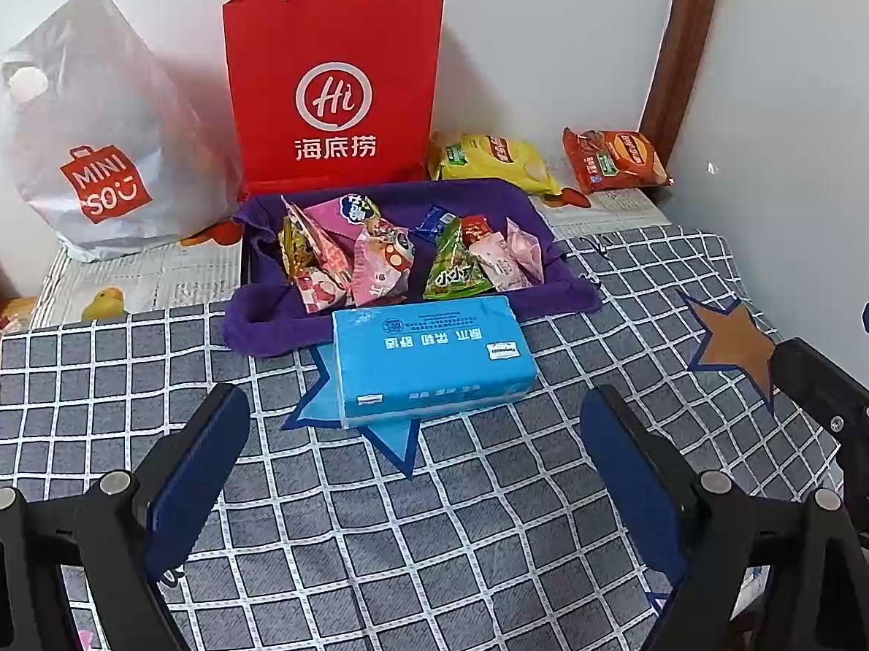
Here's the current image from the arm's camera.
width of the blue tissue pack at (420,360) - 93 millimetres
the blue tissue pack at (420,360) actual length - 153 millimetres
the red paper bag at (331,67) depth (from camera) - 437 millimetres
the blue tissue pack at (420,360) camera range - 338 millimetres
